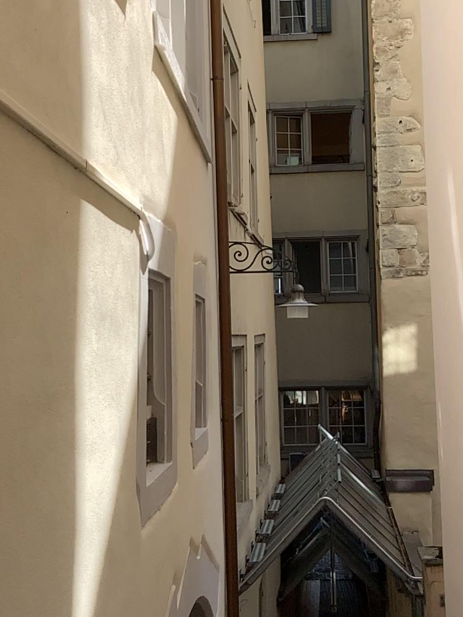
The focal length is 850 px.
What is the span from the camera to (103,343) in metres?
3.05

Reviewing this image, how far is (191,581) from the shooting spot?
471 cm

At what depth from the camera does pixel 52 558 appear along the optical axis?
2403mm

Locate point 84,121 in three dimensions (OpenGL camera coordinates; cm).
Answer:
(-47, 60, -270)

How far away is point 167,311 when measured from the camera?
4.60m

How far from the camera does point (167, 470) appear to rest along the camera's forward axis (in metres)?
4.31

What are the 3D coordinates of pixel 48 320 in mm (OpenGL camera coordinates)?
(-499, -30, -2354)

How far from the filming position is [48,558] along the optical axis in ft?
7.76

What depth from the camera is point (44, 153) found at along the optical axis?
7.58 feet

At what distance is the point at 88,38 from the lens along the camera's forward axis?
2.84 metres

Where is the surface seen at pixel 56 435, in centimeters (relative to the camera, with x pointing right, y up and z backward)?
(-49, -36, -244)

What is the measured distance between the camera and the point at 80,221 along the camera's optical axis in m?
2.74
